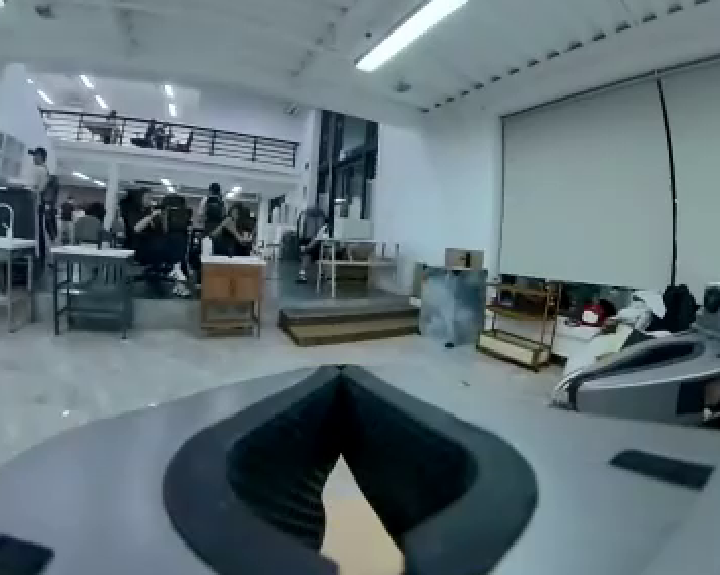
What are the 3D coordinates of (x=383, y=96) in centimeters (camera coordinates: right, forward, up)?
(33.5, 337.8, 240.3)

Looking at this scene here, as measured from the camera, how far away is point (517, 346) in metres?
2.75

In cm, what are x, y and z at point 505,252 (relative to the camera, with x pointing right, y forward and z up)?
(164.5, 330.9, 34.4)

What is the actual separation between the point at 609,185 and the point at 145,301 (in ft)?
15.07

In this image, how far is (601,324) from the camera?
2.38m

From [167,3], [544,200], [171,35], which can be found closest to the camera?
[167,3]

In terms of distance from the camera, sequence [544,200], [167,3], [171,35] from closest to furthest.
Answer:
[167,3]
[171,35]
[544,200]

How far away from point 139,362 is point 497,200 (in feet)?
12.43

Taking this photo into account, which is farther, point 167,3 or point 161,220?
point 161,220

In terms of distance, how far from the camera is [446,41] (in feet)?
7.03

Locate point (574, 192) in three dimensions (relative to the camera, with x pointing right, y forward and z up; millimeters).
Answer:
(2116, 2580, 835)

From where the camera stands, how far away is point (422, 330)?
11.499 ft

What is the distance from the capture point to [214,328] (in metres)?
2.97

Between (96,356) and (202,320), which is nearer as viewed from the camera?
(96,356)

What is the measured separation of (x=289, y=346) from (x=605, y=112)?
12.224ft

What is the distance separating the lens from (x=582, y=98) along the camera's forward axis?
7.497ft

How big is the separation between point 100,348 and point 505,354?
3.58 metres

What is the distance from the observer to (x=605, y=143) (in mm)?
2226

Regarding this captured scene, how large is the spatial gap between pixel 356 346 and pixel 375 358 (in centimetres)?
32.5

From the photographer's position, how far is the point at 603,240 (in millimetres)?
2425

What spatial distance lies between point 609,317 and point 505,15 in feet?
8.64

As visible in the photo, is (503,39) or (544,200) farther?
(544,200)

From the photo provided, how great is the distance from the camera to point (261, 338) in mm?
3048
